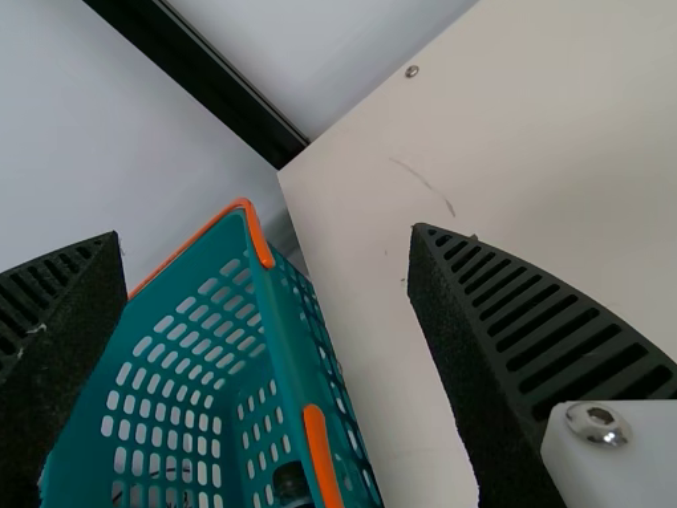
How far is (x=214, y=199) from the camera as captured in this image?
59.7 centimetres

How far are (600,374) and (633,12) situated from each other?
368mm

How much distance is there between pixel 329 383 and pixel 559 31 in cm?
30.8

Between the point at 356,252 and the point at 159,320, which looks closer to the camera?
the point at 356,252

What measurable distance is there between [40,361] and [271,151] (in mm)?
447

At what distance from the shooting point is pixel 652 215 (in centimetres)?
29.1

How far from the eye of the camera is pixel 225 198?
60.1 centimetres

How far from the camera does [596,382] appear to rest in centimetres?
8.3

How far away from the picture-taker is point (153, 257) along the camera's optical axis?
63.0cm

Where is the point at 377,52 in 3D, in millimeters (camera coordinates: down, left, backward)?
(-206, -40, -526)

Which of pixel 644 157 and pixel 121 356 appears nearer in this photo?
pixel 644 157

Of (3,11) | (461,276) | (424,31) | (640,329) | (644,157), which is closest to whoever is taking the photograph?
(461,276)

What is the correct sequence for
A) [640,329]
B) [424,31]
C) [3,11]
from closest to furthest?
[640,329]
[3,11]
[424,31]

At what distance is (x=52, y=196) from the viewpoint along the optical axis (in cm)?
54.0

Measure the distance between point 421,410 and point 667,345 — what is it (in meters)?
0.133

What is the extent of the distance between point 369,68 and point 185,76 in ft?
0.636

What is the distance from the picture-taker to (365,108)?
1.608 ft

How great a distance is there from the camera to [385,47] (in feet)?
1.720

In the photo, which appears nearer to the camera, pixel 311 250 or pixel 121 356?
pixel 311 250

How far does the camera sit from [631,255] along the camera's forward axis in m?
0.288

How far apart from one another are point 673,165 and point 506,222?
9.5 centimetres

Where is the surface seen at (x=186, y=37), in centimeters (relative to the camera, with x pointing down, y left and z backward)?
(-18.3, 12.9, -42.5)

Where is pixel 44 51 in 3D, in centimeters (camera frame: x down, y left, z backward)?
(-18.2, 26.4, -44.0)
